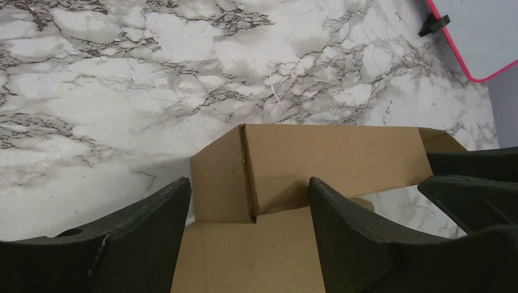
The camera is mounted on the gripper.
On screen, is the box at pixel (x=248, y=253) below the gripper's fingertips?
yes
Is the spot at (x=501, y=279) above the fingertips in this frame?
no
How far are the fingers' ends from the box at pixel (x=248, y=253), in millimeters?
113 mm
